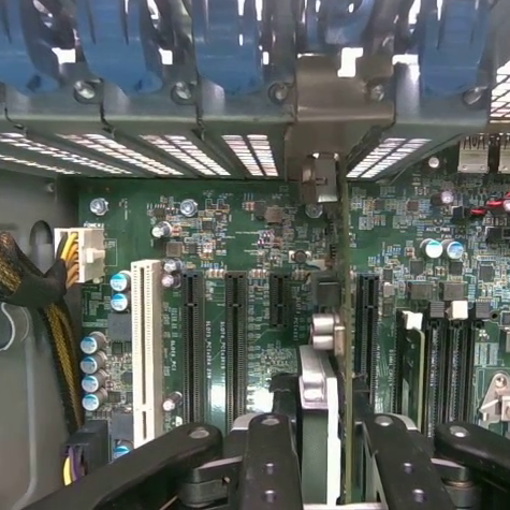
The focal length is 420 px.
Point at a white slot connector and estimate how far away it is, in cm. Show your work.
Pixel: (146, 273)
Edges: (132, 353), (162, 353)
Span in the image = 162 - 132 = 30 px
True span ~ 1.3 cm
Distance from the camera = focal length * true span / span in the image = 420 * 1.3 / 30 = 18.2 cm
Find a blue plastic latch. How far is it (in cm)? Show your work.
Pixel: (117, 34)
Edges: (83, 49), (157, 36)
Span in the image = sqrt((157 - 83)**2 + (49 - 36)**2) = 75 px
True span ~ 1.3 cm
Distance from the camera = focal length * true span / span in the image = 420 * 1.3 / 75 = 7.3 cm
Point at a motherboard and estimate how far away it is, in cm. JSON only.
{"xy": [499, 319], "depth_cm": 20.3}
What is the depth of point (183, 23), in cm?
8.3
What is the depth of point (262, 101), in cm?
8.9
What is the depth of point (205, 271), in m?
0.200
